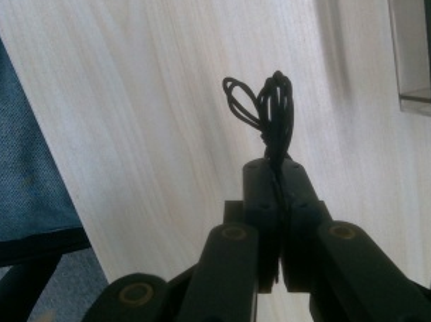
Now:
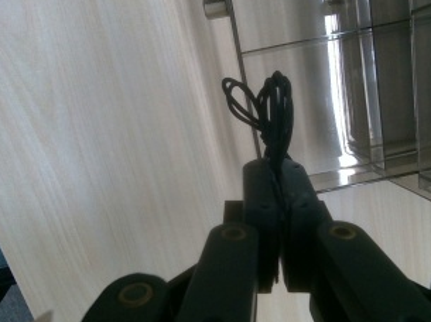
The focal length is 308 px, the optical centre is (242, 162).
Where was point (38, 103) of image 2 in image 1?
[111, 10]
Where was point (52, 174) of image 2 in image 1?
[127, 101]
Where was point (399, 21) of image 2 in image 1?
out of view
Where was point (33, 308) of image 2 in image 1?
[106, 268]
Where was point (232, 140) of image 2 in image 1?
[342, 56]
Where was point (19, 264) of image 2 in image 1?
[88, 213]
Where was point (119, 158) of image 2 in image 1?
[205, 81]
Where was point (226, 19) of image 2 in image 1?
out of view
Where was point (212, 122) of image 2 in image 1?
[319, 31]
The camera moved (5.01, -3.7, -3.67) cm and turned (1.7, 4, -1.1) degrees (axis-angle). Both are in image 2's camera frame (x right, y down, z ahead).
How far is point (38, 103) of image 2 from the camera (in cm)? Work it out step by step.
Match in image 1: (111, 10)
Lens distortion: small
With the camera's turn undone = (111, 10) rotated by (-1.7, -4, 1.1) degrees = (90, 14)
Disparity in y = 14 - 103 = -89 px
Pixels from centre = 14 - 162 = -148 px
Depth = (focal length * move down - pixels from centre * move ahead) / disparity = (308 * (-3.7) - (-148) * (-3.67)) / (-89) = (-1139.6 - 543.16) / (-89) = -1682.76 / (-89) = 18.9 cm
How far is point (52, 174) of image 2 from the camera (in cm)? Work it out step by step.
Match in image 1: (127, 101)
Lens distortion: small
With the camera's turn undone = (127, 101) rotated by (-1.7, -4, 1.1) degrees = (104, 106)
Disparity in y = 106 - 174 = -68 px
Pixels from centre = 106 - 162 = -56 px
Depth = (focal length * move down - pixels from centre * move ahead) / disparity = (308 * (-3.7) - (-56) * (-3.67)) / (-68) = (-1139.6 - 205.52) / (-68) = -1345.12 / (-68) = 19.8 cm
